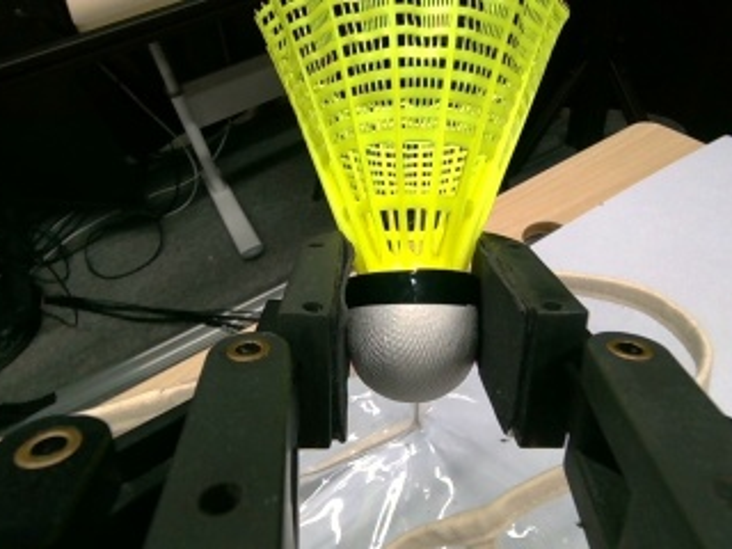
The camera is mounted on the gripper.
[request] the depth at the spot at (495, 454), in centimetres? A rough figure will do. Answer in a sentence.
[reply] The spot at (495, 454) is at a depth of 35 centimetres.
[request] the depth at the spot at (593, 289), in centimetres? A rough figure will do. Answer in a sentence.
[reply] The spot at (593, 289) is at a depth of 20 centimetres.
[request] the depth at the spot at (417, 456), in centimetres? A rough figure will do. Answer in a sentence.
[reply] The spot at (417, 456) is at a depth of 36 centimetres.
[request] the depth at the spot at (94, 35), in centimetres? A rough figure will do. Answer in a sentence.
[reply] The spot at (94, 35) is at a depth of 91 centimetres.
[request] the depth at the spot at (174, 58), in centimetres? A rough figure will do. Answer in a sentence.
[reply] The spot at (174, 58) is at a depth of 144 centimetres.
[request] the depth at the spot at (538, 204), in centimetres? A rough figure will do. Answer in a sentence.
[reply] The spot at (538, 204) is at a depth of 54 centimetres.
